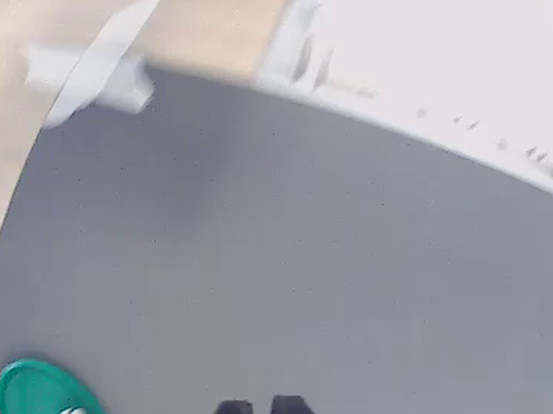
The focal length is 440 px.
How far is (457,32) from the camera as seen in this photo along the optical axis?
10.52 inches

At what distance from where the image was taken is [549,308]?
20.2 centimetres

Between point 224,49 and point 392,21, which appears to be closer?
point 224,49

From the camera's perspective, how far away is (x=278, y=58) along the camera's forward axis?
9.55 inches

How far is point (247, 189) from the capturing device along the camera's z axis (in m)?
0.21

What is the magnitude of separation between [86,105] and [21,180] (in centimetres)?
6.2

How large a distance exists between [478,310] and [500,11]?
0.680 feet

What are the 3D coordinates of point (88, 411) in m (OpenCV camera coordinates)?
(-0.096, 0.108, 0.167)

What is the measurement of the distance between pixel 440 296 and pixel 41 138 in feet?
0.80

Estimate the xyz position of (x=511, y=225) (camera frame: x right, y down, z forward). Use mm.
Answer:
(141, 13, 218)

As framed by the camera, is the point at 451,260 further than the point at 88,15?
No

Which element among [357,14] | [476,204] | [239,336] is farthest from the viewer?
[357,14]

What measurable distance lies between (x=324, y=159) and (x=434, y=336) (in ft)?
0.37

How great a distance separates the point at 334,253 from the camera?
0.21 meters

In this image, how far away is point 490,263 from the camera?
0.690 ft

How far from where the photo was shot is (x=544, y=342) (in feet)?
0.64

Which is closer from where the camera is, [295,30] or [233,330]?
[233,330]

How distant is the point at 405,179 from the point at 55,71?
0.23m

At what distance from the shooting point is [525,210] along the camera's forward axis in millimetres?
222

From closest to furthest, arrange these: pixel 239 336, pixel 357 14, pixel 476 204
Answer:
pixel 239 336, pixel 476 204, pixel 357 14

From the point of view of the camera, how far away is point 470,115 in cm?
25.4

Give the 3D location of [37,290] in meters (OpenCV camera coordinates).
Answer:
(-0.129, 0.048, 0.189)
